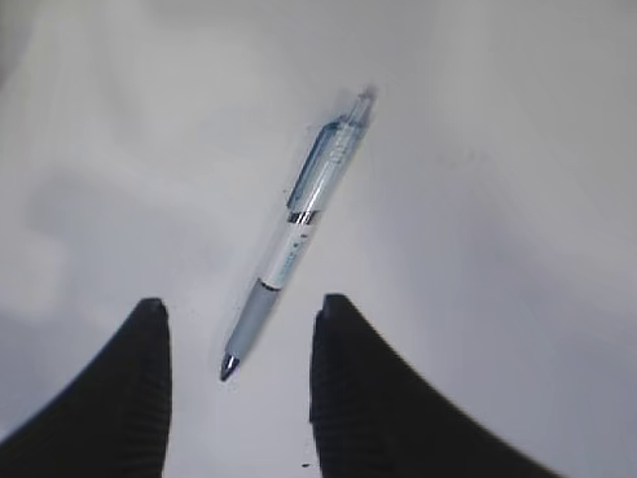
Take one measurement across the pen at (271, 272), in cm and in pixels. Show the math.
Real size ≈ 14.7 cm
Edge pixels: (220, 375), (361, 93)
Apparent size = √((361 - 220)² + (375 - 93)²) = 315 px
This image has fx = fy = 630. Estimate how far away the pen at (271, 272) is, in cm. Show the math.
Distance = focal length · real size / apparent size = 630 · 14.7 / 315 = 29.4 cm
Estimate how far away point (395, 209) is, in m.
0.274
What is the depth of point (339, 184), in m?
0.280
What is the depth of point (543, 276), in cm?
26.1
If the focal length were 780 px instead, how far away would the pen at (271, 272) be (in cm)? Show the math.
Distance = focal length · real size / apparent size = 780 · 14.7 / 315 = 36.4 cm
